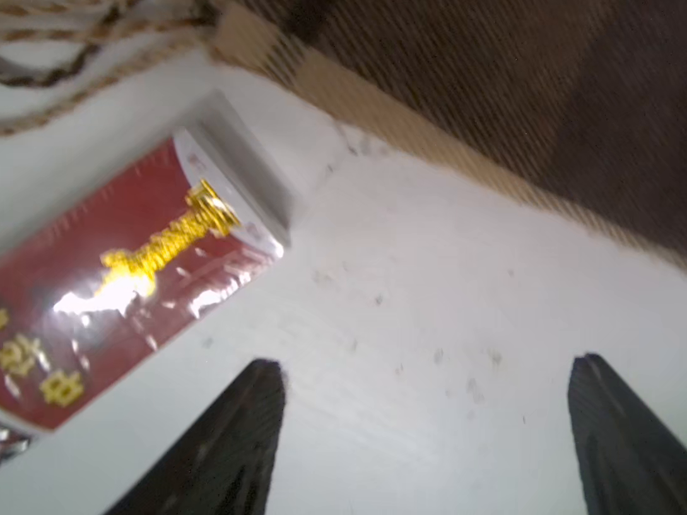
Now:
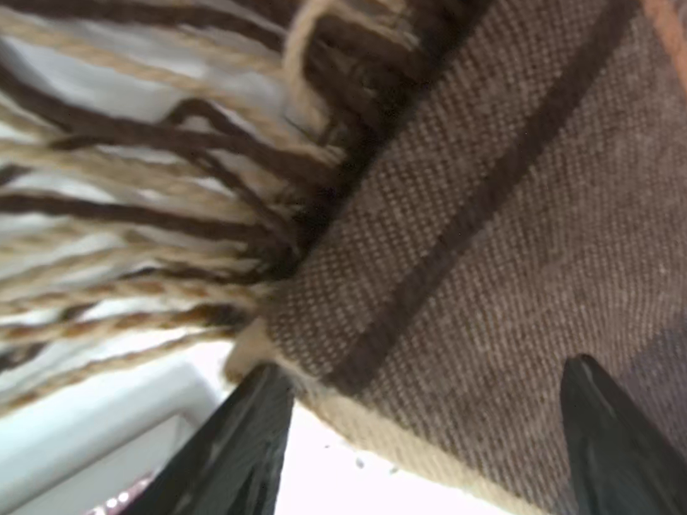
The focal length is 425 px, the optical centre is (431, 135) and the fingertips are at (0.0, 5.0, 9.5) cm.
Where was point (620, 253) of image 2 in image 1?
out of view
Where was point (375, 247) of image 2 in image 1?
out of view
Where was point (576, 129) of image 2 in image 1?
out of view
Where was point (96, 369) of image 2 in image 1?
[125, 71]
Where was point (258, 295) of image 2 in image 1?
out of view
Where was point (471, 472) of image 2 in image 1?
[446, 135]
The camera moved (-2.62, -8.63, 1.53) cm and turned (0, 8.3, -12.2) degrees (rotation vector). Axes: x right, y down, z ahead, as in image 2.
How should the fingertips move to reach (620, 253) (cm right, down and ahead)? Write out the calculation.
Match in image 1: out of view, so can't triangulate
Estimated depth: about 11.2 cm
Right of the camera: about 5.0 cm
Down from the camera: about 2.9 cm
Offset = (right, down, depth) - fingertips = (5.0, 2.9, 11.2) - (0.0, 5.0, 9.5) = (5.0, -2.1, 1.7) cm
Between the fingers? no
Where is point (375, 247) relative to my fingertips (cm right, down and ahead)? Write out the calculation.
Match in image 1: out of view, so can't triangulate
Estimated depth: about 9.0 cm
Right of the camera: about -1.2 cm
Down from the camera: about 2.2 cm
Offset = (right, down, depth) - fingertips = (-1.2, 2.2, 9.0) - (0.0, 5.0, 9.5) = (-1.2, -2.8, -0.5) cm
Between the fingers? no
